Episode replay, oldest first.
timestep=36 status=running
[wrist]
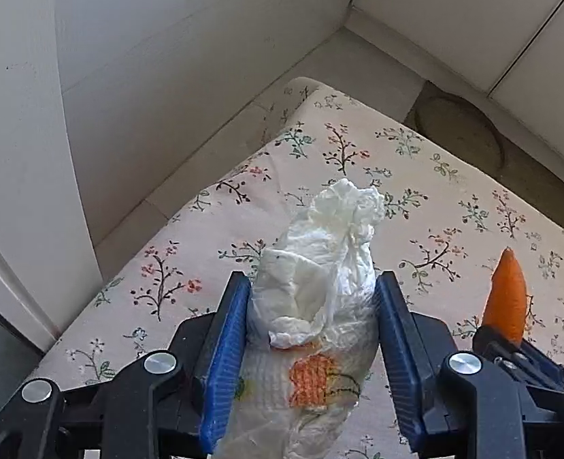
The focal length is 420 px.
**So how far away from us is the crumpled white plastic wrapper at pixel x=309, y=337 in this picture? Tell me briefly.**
I'd estimate 4.3in.

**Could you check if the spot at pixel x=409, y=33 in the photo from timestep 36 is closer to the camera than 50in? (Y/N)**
Y.

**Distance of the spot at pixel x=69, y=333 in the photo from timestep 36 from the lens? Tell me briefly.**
That's 10.4in.

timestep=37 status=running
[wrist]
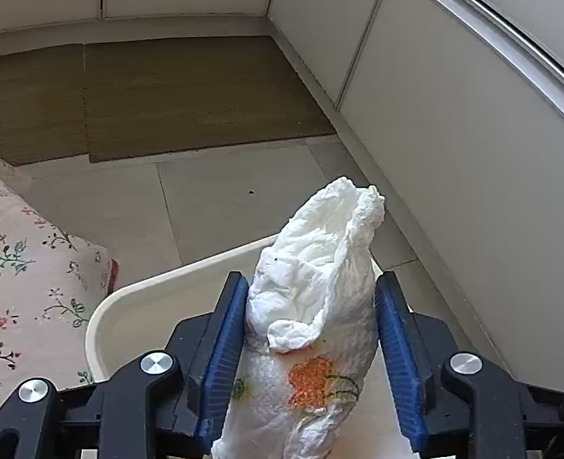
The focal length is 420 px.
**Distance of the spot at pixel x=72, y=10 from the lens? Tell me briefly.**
Depth: 29.0in.

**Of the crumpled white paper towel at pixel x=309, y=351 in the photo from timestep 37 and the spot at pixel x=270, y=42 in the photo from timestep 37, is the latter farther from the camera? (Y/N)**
Y.

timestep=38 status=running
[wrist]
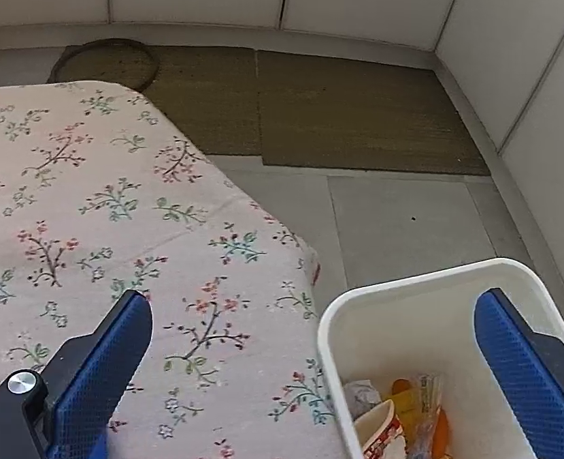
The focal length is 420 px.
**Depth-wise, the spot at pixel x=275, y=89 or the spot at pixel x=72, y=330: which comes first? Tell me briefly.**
The spot at pixel x=72, y=330 is closest.

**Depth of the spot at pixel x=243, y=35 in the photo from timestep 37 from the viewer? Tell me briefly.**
It's roughly 39.0in from the lens.

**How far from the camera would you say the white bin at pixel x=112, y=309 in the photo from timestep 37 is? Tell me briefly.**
Somewhere near 10.3in.

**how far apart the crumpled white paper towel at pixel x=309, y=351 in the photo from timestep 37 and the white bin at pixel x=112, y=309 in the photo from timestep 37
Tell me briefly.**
Roughly 7.7in in a straight line.

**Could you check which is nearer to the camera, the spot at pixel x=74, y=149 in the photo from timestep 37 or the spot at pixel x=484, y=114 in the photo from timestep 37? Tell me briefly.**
The spot at pixel x=484, y=114 in the photo from timestep 37 sits closer.

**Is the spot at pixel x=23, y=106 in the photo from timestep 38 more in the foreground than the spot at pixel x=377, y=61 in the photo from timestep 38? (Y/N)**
Y.

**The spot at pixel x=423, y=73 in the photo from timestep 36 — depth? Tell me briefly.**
Roughly 37.5in.

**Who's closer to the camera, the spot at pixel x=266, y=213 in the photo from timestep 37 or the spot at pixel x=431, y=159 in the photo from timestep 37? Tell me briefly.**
Pretty sure it's the spot at pixel x=431, y=159 in the photo from timestep 37.

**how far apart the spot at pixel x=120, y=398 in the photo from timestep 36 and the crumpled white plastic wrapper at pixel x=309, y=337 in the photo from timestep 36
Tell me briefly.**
approx 2.1in

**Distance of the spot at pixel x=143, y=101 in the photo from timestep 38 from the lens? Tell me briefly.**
16.3in.

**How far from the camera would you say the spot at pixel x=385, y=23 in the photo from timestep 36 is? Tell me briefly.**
Around 35.2in.

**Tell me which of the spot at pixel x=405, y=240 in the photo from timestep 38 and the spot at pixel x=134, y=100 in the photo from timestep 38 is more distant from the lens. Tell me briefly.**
That would be the spot at pixel x=405, y=240 in the photo from timestep 38.

